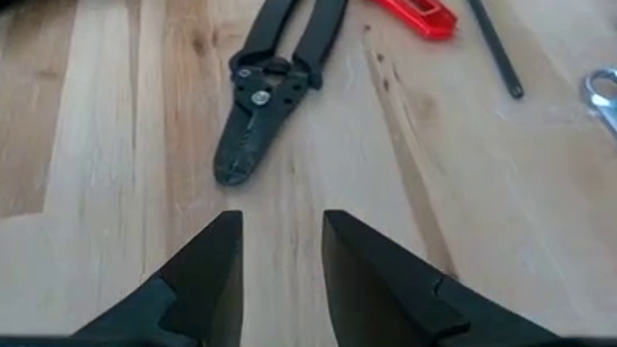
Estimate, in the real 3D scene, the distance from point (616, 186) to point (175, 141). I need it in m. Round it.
0.20 m.
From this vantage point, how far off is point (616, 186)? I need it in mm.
238 mm.
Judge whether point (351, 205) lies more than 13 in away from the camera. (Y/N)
N.
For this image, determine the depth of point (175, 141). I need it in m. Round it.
0.25 m.
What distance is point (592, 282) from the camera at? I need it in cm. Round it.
21 cm.
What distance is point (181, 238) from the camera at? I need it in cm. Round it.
22 cm.
